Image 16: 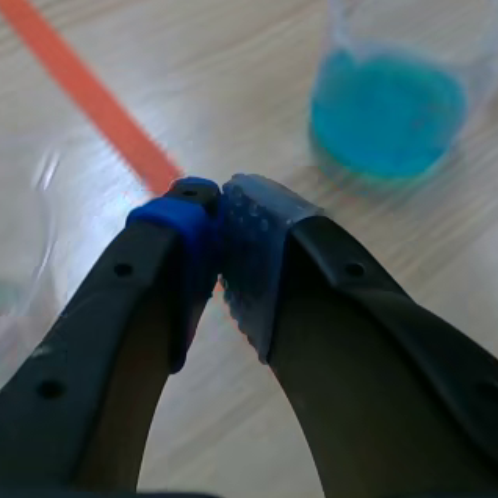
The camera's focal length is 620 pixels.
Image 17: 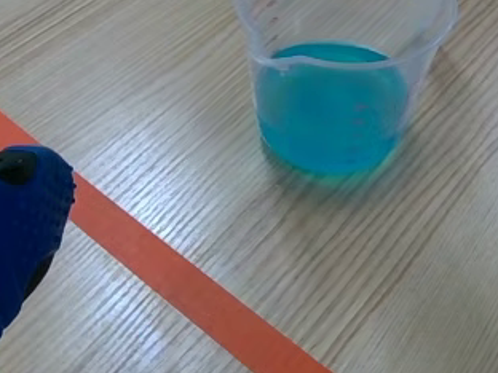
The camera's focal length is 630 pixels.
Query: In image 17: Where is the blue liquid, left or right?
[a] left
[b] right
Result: b
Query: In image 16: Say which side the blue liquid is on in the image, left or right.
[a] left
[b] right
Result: b
